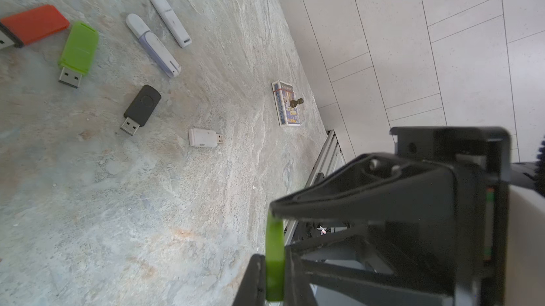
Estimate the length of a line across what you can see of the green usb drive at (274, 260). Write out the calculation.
Physical size ~ 3.6 cm
Endpoints: (274, 217), (274, 302)
Apparent size = 302 - 217 = 85 px
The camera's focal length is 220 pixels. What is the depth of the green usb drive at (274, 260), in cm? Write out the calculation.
Distance from the camera = focal length * physical size / apparent size = 220 * 3.6 / 85 = 9.3 cm
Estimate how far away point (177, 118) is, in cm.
24.7
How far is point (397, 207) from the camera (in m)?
0.103
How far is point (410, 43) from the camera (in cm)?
54.7
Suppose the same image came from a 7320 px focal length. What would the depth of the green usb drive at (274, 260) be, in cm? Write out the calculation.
Distance from the camera = focal length * physical size / apparent size = 7320 * 3.6 / 85 = 310.0 cm
